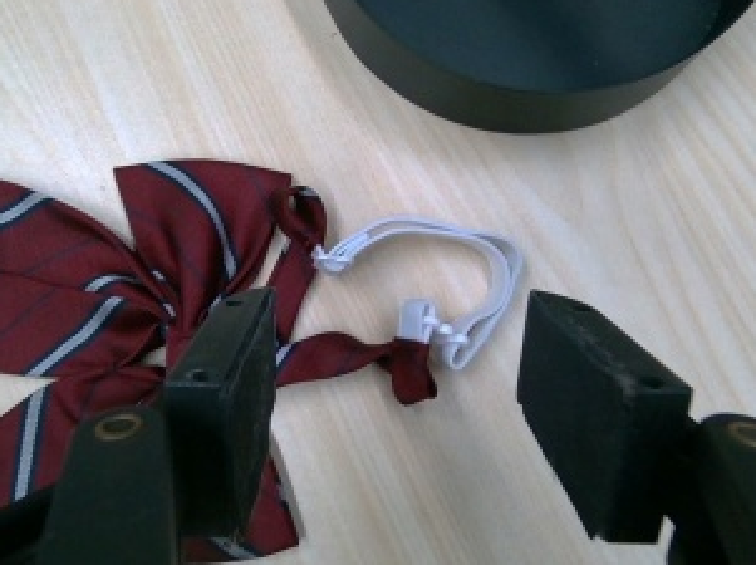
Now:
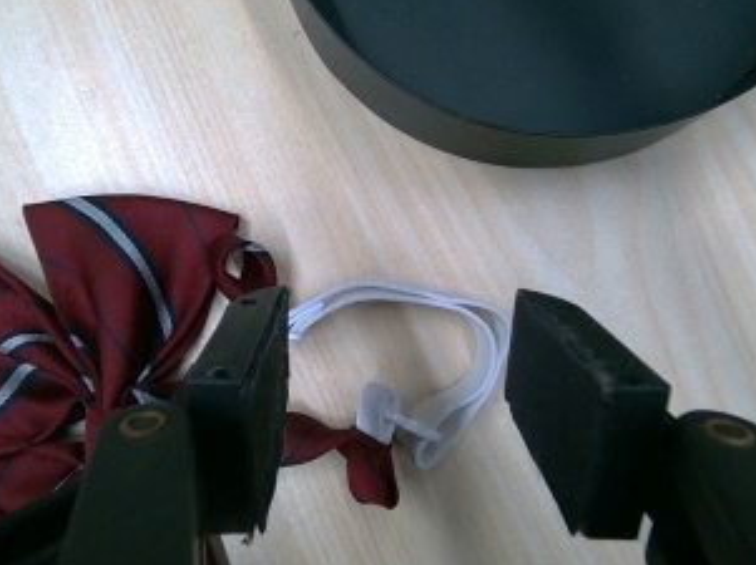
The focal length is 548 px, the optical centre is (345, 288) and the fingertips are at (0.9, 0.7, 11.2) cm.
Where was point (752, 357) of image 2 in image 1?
[717, 280]
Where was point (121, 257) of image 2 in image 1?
[197, 207]
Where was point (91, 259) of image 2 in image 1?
[170, 210]
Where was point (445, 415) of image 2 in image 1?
[472, 323]
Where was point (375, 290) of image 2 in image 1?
[409, 224]
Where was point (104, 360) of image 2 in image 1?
[184, 287]
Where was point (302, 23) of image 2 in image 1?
[338, 26]
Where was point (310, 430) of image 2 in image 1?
[352, 346]
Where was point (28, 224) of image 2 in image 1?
[118, 183]
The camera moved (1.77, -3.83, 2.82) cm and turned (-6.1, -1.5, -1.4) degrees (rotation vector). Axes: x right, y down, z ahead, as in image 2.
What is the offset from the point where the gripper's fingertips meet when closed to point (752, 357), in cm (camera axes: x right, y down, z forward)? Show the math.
Match in image 1: (717, 280)
Lens distortion: small
Corrected for the turn = (717, 280) rotated by (6.1, 1.5, 1.4) degrees = (742, 230)
Parallax in y = 230 - 357 = -127 px
Pixels from centre = 230 - 288 = -58 px
Depth = (focal length × move down - pixels from centre × move ahead) / parallax = (548 × (-3.83) - (-58) × 2.82) / (-127) = (-2098.84 - (-163.56)) / (-127) = -1935.28 / (-127) = 15.2 cm
Right of the camera ≈ 11.4 cm
Down from the camera ≈ 2.0 cm
From the fingertips = (right, down, depth) - fingertips = (11.4, 2.0, 15.2) - (0.9, 0.7, 11.2) = (10.5, 1.3, 4.0) cm
Would closing now pinch that exact spot? no
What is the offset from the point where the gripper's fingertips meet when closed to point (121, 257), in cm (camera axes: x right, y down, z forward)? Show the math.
Match in image 1: (197, 207)
Lens distortion: small
Corrected for the turn = (197, 207) rotated by (6.1, 1.5, 1.4) degrees = (212, 143)
Parallax in y = 143 - 257 = -114 px
Pixels from centre = 143 - 288 = -145 px
Depth = (focal length × move down - pixels from centre × move ahead) / parallax = (548 × (-3.83) - (-145) × 2.82) / (-114) = (-2098.84 - (-408.9)) / (-114) = -1689.94 / (-114) = 14.8 cm
Right of the camera = (x - centre x) × depth / focal length = (121 - 345) × 14.8 / 548 = -6.0 cm
Down from the camera = (y - centre y) × depth / focal length = (257 - 288) × 14.8 / 548 = -0.8 cm
From the fingertips = (right, down, depth) - fingertips = (-6.0, -0.8, 14.8) - (0.9, 0.7, 11.2) = (-6.9, -1.5, 3.6) cm
Would closing now pinch that exact spot? no
